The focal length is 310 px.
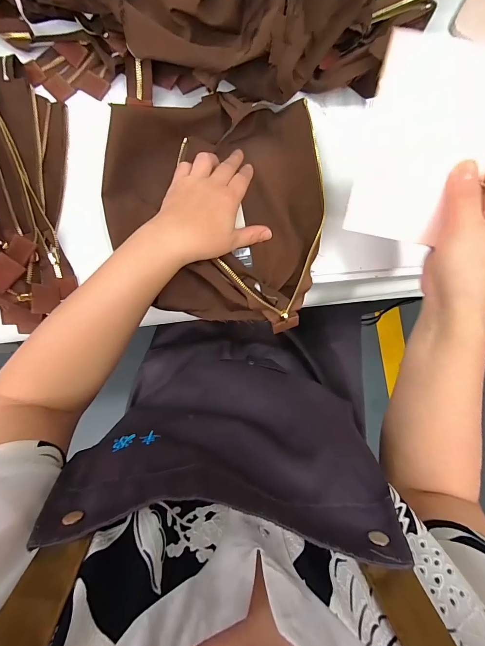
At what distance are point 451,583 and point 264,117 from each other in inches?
17.64

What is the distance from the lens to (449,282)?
263 mm

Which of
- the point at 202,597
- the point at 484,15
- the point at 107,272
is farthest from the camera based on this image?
the point at 484,15

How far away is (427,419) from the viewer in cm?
31.4

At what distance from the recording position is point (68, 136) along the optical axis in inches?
14.92

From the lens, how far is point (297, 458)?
26.5 cm

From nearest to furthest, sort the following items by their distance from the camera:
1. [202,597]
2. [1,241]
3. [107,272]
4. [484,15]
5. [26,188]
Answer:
[202,597], [107,272], [1,241], [26,188], [484,15]

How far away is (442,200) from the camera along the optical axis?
0.873 feet

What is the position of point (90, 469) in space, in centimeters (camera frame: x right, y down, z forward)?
(-11.7, 11.2, 24.5)

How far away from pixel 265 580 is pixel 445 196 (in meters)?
0.312

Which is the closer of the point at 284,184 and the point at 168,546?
the point at 168,546

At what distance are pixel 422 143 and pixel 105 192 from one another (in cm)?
32.8

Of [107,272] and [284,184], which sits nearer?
[107,272]

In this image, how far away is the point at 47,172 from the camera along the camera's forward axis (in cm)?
36.9

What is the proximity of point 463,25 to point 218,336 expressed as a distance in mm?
612

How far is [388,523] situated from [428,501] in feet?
0.449

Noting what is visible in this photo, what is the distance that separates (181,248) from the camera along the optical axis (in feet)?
0.977

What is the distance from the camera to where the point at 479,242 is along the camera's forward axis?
24.3 centimetres

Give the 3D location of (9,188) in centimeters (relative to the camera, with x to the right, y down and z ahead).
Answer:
(-26.9, -15.6, 34.8)

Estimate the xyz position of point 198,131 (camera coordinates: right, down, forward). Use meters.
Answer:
(-0.053, -0.231, 0.360)

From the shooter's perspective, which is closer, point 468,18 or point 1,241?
point 1,241

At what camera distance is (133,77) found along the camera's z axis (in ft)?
1.220

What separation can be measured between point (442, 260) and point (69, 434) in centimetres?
38.1
